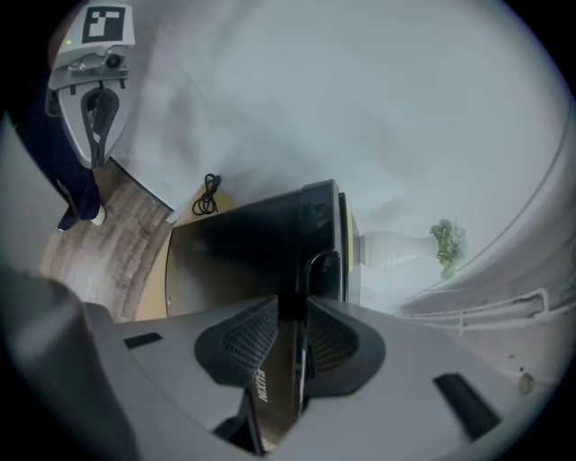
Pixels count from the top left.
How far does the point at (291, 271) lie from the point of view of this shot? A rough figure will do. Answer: about 5 inches
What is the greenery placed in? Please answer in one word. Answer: Vase
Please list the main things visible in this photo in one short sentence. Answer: The photo shows a dark appliance, a coiled black cord, a white vase with a green plant, white pipes, a wall, a wood-look floor and gripper devices.
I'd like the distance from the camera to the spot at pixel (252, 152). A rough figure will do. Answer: about 15 inches
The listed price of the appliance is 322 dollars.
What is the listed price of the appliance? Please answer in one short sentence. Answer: The listed price of the appliance is 322 dollars.
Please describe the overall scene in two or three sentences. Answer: A wide-angle camera looks past a pair of gripper jaws towards a dark, glossy appliance in front of a pale wall. A coiled black cord lies on one side of the appliance, and a white vessel holding foliage is on the other. A second gripper device bearing a black-and-white square marker is visible in the upper left, with part of a person nearby.
